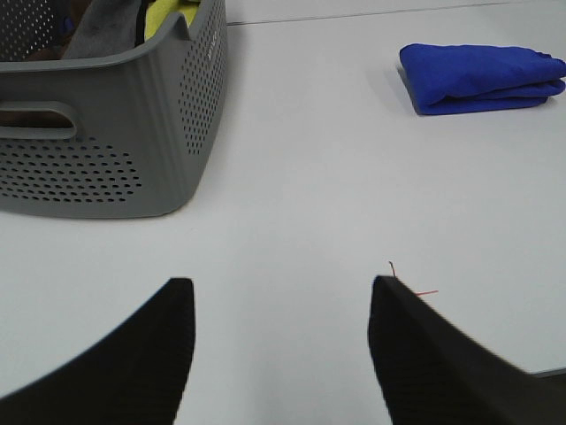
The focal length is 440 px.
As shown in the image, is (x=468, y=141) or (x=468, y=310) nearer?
(x=468, y=310)

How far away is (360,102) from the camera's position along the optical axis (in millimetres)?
573

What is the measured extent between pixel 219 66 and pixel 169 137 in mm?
184

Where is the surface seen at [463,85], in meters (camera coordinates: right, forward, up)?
(0.219, 0.527, 0.129)

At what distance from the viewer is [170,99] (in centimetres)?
36.9

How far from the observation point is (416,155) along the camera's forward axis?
0.508 m

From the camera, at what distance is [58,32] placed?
0.606m

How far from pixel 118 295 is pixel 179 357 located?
1.069ft

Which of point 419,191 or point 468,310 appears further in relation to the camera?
point 419,191

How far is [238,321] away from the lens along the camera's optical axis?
15.01 inches

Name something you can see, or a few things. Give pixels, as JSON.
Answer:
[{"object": "yellow-green cloth", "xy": [167, 11]}]

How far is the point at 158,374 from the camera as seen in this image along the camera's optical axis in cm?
9.0

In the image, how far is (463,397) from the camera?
6.7 centimetres

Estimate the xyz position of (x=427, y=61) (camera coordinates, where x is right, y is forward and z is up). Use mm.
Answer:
(184, 552, 165)

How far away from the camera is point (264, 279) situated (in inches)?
16.05

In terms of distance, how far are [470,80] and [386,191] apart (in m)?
0.182

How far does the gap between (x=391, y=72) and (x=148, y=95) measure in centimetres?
38.4

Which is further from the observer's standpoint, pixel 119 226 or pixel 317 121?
pixel 317 121
